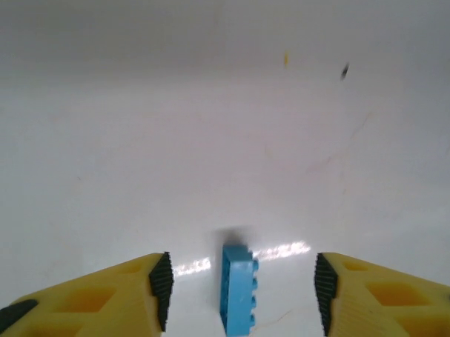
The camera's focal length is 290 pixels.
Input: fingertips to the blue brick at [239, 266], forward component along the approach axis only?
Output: About 9.7 centimeters, forward only.
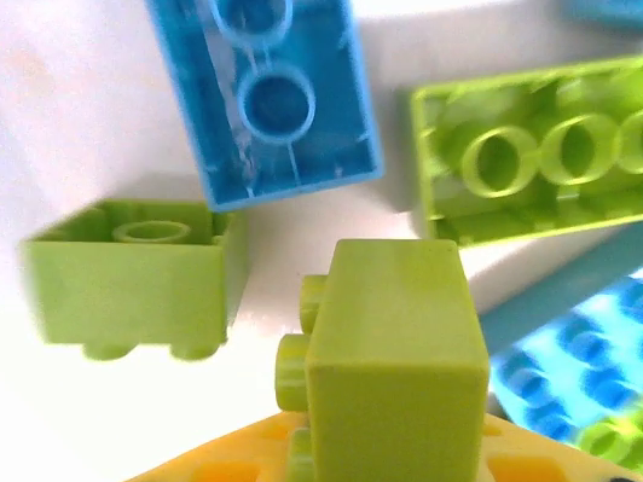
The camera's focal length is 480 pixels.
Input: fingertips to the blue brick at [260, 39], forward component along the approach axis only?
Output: About 1.5 centimeters, forward only.
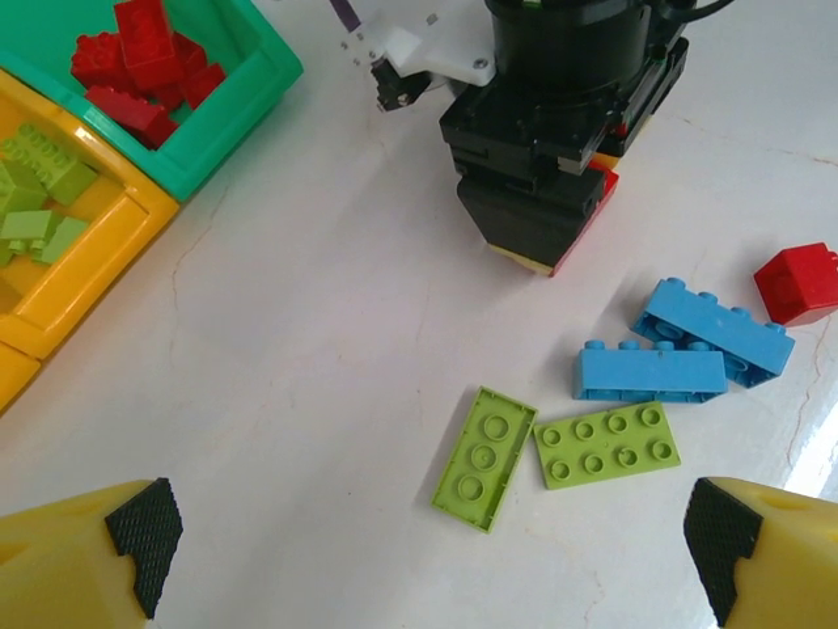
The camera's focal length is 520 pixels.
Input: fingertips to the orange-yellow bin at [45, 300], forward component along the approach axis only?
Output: About 19.3 centimeters, forward only.
